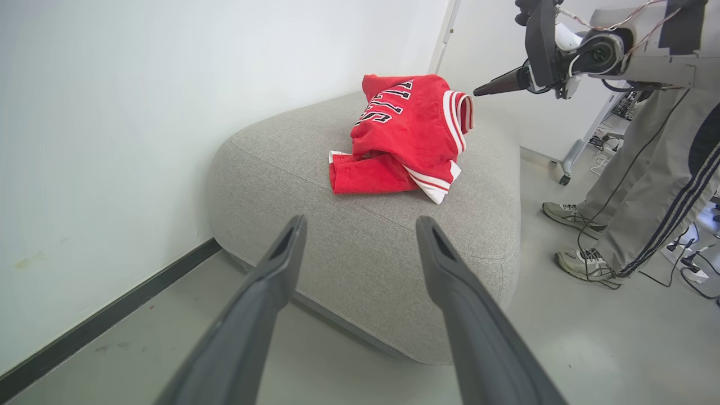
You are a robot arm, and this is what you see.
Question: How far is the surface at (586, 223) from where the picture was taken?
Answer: 110.3 cm

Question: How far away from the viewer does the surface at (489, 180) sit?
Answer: 49.6 cm

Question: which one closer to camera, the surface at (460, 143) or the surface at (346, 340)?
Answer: The surface at (460, 143)

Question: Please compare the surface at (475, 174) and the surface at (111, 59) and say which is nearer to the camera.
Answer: The surface at (111, 59)

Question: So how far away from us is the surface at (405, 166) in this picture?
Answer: 37.1 cm

